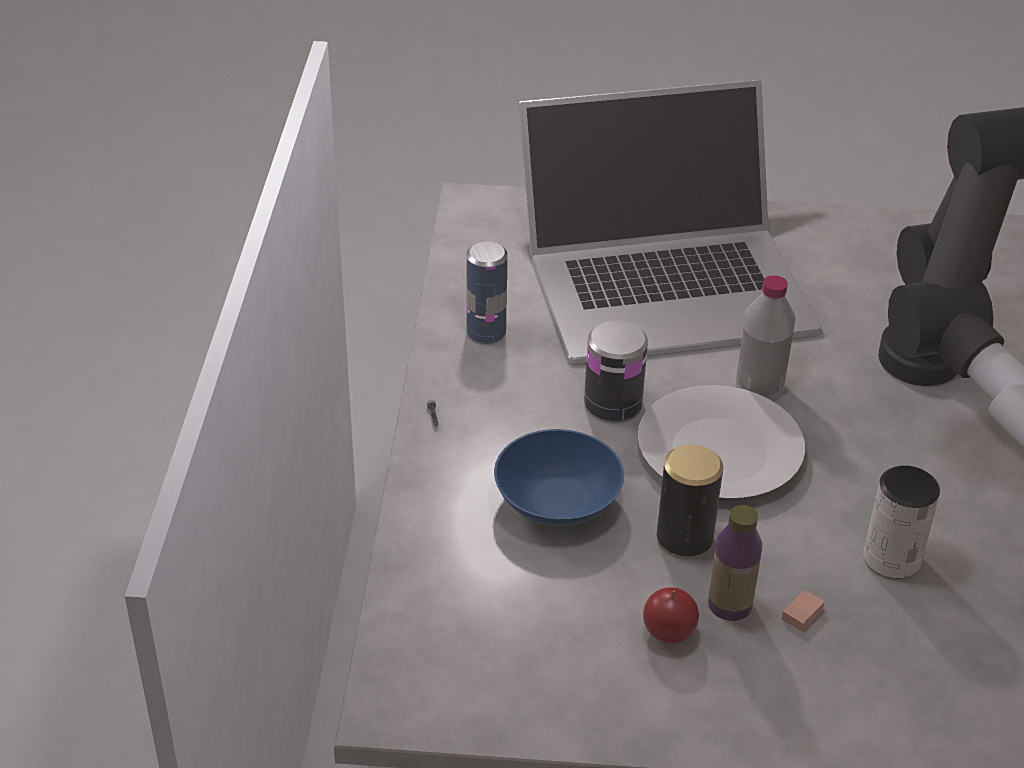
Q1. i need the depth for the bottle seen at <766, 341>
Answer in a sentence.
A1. The bottle seen at <766, 341> is at a depth of 2.01 metres.

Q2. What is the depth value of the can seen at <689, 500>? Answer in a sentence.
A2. In camera coordinates, the can seen at <689, 500> has a depth of 1.81 metres.

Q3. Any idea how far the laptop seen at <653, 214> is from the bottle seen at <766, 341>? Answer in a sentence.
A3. The real-world distance between the laptop seen at <653, 214> and the bottle seen at <766, 341> is approximately 0.37 metres.

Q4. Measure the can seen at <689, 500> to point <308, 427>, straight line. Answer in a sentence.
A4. The 3D distance between the can seen at <689, 500> and point <308, 427> comes to 0.75 metres.

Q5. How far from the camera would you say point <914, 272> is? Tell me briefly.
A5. The z-distance from the camera to point <914, 272> is 2.03 metres.

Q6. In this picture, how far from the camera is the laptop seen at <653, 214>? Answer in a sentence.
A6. From the lens, the laptop seen at <653, 214> is about 2.32 metres away.

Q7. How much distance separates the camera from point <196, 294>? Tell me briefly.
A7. Point <196, 294> is at a depth of 3.39 metres.

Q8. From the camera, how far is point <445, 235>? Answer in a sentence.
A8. In this image, the depth of point <445, 235> is roughly 2.35 metres.

